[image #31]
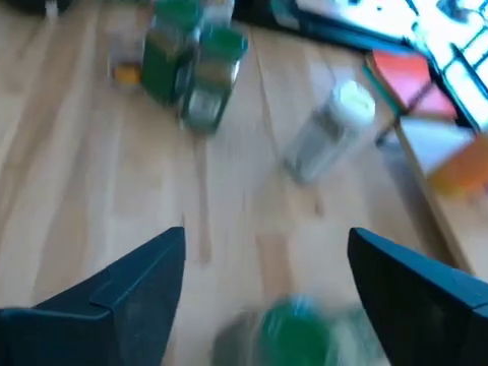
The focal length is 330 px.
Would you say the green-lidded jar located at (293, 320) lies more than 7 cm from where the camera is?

yes

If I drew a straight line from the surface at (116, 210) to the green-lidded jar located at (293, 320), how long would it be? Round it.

~18 cm

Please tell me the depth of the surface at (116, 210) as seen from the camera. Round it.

~28 cm

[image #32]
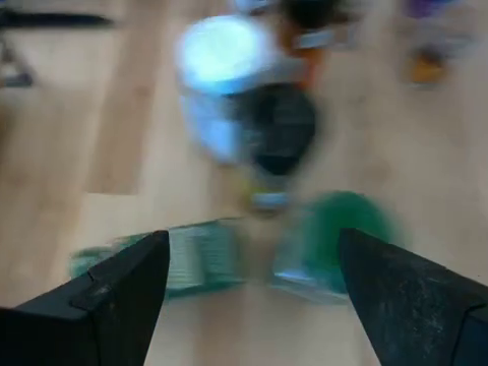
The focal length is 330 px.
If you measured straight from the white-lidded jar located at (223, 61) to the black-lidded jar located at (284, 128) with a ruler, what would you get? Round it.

~5 cm

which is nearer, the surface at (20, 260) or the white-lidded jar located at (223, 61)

the white-lidded jar located at (223, 61)

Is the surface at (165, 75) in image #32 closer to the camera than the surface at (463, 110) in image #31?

yes

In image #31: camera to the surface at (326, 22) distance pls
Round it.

~59 cm

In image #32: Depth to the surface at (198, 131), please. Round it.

~25 cm

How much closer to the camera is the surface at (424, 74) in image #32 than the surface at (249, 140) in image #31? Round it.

10 cm

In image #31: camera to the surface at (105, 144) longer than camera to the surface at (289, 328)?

yes

